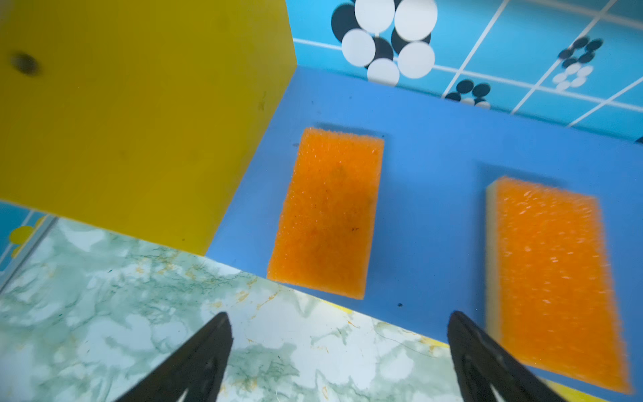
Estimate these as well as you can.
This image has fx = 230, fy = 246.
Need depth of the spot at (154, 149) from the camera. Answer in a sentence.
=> The distance between the lens and the spot at (154, 149) is 113 millimetres.
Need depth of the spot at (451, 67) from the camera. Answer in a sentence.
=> The distance between the lens and the spot at (451, 67) is 353 millimetres.
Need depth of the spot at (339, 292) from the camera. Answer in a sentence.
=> The distance between the lens and the spot at (339, 292) is 146 millimetres.
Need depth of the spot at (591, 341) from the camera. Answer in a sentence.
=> The distance between the lens and the spot at (591, 341) is 134 millimetres.
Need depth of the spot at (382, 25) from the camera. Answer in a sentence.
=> The distance between the lens and the spot at (382, 25) is 329 millimetres.
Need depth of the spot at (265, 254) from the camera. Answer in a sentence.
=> The distance between the lens and the spot at (265, 254) is 172 millimetres.
